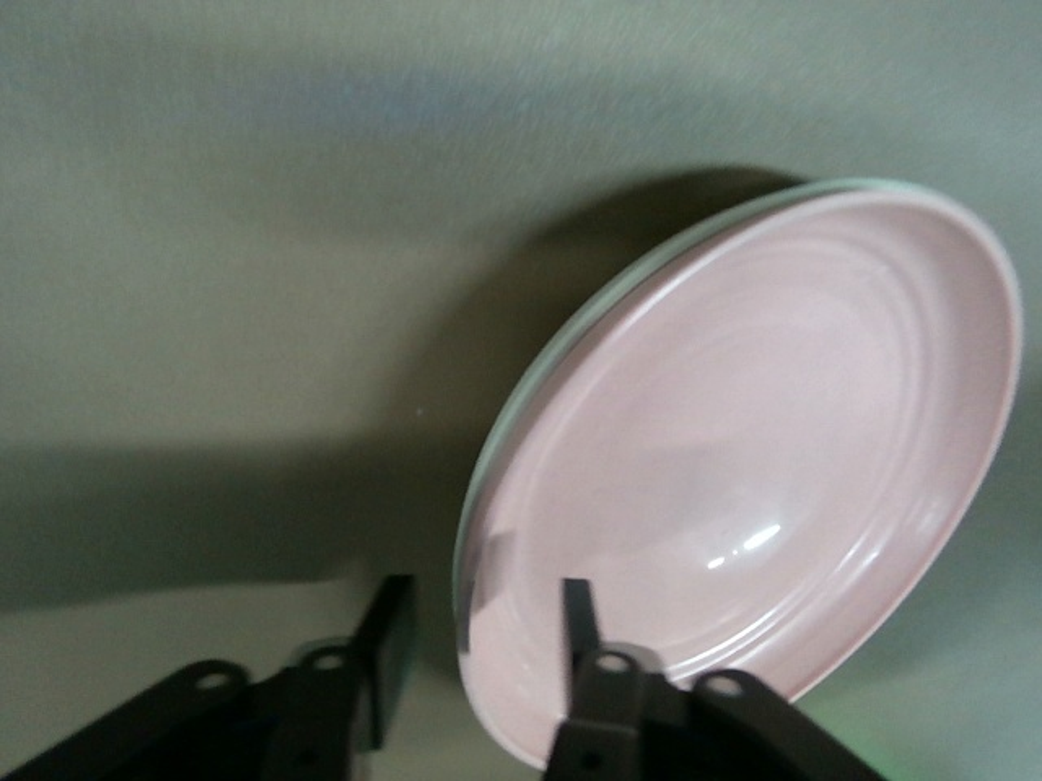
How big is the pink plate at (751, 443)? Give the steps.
Actual size: about 18.8 cm
Opposite edges: (481, 716), (977, 220)
Apparent size = sqrt((977 - 481)^2 + (716 - 220)^2) = 701 px
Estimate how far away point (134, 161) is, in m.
0.12
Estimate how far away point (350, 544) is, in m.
0.18
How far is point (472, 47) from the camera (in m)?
0.13
